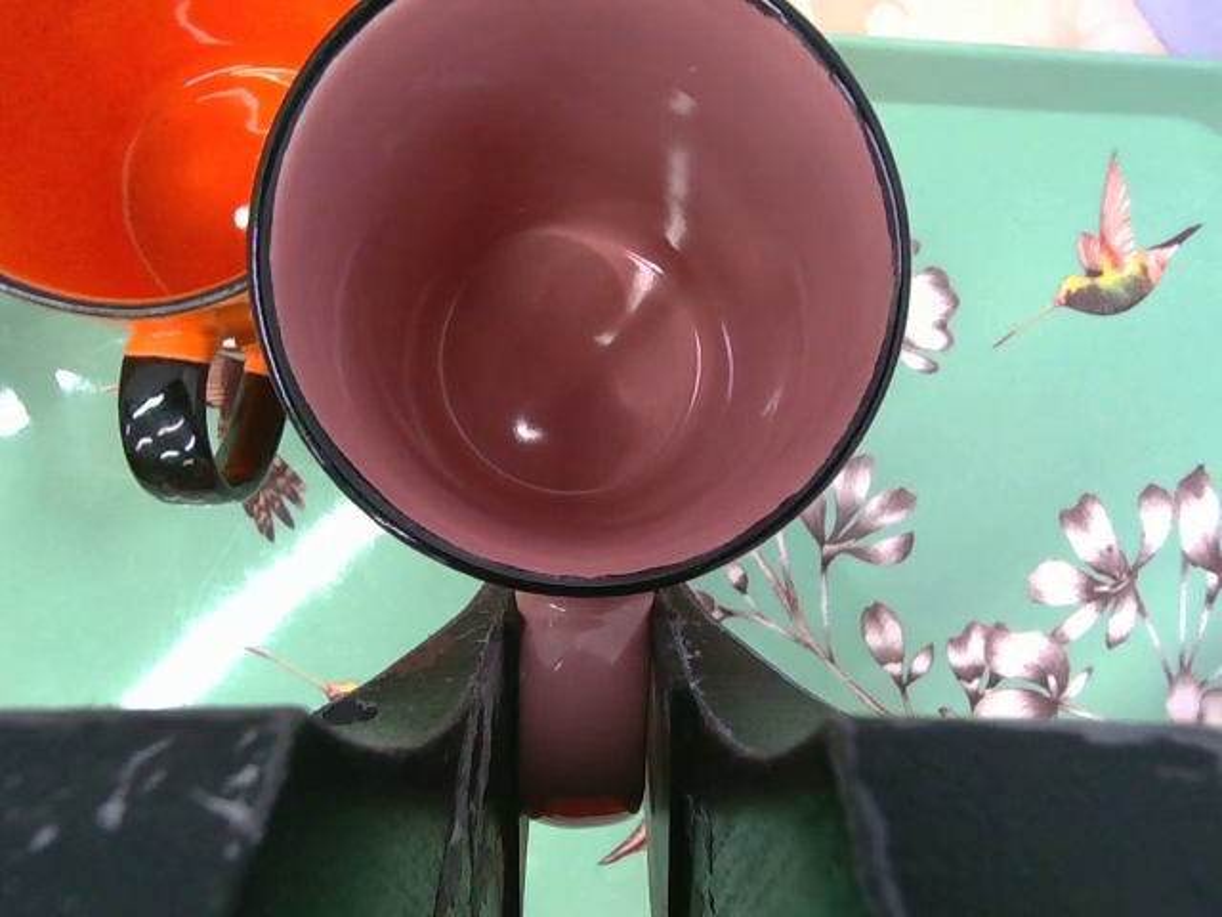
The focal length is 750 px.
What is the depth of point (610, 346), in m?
0.137
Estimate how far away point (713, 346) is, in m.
0.135
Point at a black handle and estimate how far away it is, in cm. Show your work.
Pixel: (176, 467)
Edges: (121, 430), (281, 430)
Apparent span = 281 - 121 = 160 px
Physical span ≈ 2.8 cm
Depth = focal length * physical span / apparent span = 750 * 2.8 / 160 = 13.1 cm
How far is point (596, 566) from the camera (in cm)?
10.1
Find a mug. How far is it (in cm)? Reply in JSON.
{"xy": [579, 249], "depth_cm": 13.4}
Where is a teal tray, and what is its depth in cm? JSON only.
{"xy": [1020, 467], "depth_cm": 24.0}
